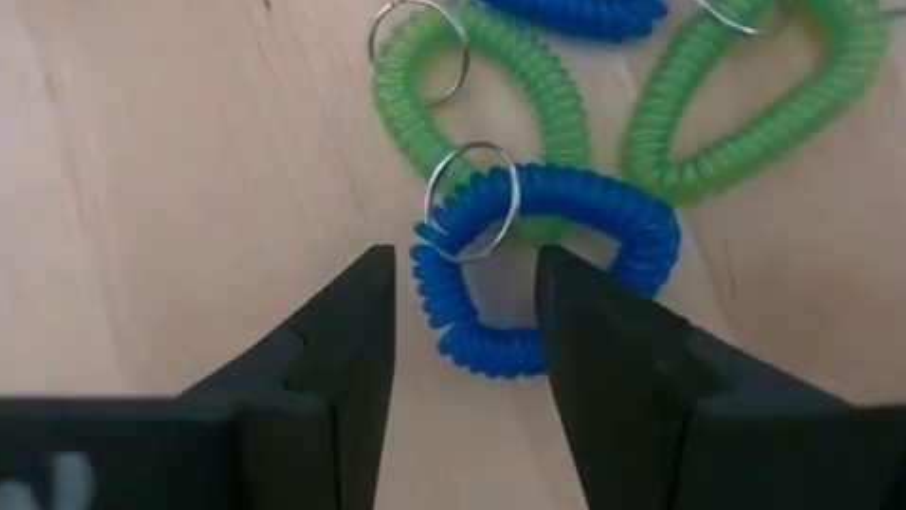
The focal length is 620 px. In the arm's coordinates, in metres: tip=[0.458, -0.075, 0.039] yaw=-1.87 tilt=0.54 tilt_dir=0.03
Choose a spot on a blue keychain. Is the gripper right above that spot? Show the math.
Blue keychain: pixel (501, 351)
Where the gripper would land: (475, 286)
Offset right in the image ≈ 0.006 m
Offset up in the image ≈ -0.013 m
Image right, in the arm's axes = (cos(yaw), sin(yaw)) = (cos(-1.87), sin(-1.87)) = (-0.295, -0.956)
Image up, in the arm's axes = (-sin(yaw), cos(yaw)) = (0.956, -0.295)
Move = offset right × image right + offset up × image up = 0.006 × (-0.295, -0.956) + (-0.013) × (0.956, -0.295) = (-0.014, -0.002) m
Target = tip + move = (0.458, -0.075) + (-0.014, -0.002) = (0.444, -0.077) m
Length of the move = √((-0.014)² + (-0.002)²) = 0.014 m
Lined up (within 0.02 m)? 0.014 < 0.02, so yes
